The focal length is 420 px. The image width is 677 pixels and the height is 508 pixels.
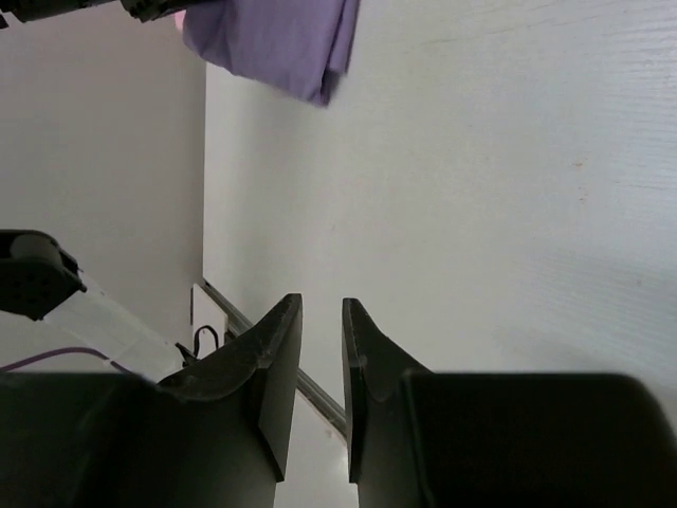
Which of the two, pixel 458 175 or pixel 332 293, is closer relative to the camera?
pixel 458 175

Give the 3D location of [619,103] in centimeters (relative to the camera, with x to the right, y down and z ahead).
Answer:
(15.9, -8.9, 23.2)

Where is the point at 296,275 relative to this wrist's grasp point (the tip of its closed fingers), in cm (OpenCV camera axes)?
(-5.0, 0.4, 40.3)

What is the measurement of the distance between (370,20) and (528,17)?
0.17 metres

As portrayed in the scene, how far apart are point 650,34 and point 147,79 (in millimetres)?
775

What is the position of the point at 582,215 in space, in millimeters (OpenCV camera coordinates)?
(150, -28, 253)

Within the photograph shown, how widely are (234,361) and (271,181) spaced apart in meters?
0.53

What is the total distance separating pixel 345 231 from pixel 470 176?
17.0 cm

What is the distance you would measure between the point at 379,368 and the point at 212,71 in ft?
2.63

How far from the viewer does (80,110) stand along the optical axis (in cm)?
72.3

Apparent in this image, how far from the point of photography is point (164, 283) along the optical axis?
2.942ft

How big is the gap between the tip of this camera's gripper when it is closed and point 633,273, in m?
0.19

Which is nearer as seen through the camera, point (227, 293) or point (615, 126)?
point (615, 126)

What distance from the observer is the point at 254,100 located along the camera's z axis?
0.62 meters

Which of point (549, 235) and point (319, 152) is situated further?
point (319, 152)

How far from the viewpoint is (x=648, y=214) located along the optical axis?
22.5cm

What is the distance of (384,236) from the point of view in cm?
40.3

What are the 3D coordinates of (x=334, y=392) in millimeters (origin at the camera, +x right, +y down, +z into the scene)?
(-5, 159, 498)

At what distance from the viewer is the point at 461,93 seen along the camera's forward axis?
1.042ft

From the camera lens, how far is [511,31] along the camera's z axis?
0.28 m

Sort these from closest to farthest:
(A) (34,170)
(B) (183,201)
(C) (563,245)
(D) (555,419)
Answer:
(D) (555,419)
(C) (563,245)
(A) (34,170)
(B) (183,201)

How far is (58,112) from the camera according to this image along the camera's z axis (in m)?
0.71

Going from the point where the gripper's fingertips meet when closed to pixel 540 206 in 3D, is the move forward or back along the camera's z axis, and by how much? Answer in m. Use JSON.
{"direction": "forward", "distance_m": 0.125}

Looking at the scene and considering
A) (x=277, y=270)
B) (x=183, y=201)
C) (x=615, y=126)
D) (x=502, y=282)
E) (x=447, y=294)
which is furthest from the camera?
(x=183, y=201)

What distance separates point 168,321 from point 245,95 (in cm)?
54.4

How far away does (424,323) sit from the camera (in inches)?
14.48

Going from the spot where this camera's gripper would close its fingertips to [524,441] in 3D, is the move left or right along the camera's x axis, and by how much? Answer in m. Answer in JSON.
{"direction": "right", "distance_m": 0.021}
